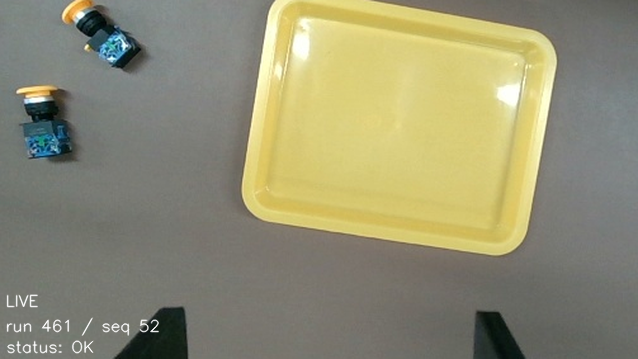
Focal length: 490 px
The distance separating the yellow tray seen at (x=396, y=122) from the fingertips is 43.3 cm.
